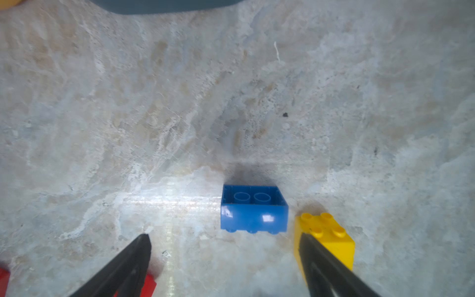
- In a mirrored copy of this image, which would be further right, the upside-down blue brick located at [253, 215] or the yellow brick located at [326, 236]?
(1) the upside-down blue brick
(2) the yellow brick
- 1
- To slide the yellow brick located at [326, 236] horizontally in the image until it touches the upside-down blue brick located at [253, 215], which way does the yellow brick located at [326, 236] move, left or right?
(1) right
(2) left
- 2
